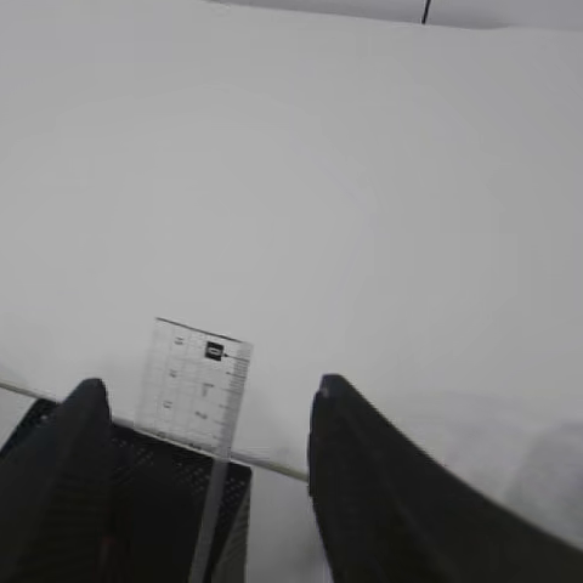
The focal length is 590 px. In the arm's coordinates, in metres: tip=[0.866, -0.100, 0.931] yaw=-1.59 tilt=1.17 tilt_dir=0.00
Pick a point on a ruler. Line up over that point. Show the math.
Ruler: pixel (196, 371)
Spot straight below the gripper: (212, 503)
Offset right in the picture ≈ -0.004 m
Offset up in the picture ≈ 0.027 m
Picture right, in the arm's axes = (cos(yaw), sin(yaw)) = (cos(-1.59), sin(-1.59)) = (-0.019, -1.000)
Picture up, in the arm's axes = (-sin(yaw), cos(yaw)) = (1.000, -0.019)
Move = offset right × picture right + offset up × picture up = -0.004 × (-0.019, -1.000) + 0.027 × (1.000, -0.019) = (0.027, 0.003) m
Target = tip + move = (0.866, -0.100) + (0.027, 0.003) = (0.893, -0.097) m
Length of the move = √(0.027² + 0.003²) = 0.027 m
Already lined up (within 0.02 m)? 0.027 ≥ 0.02, so no
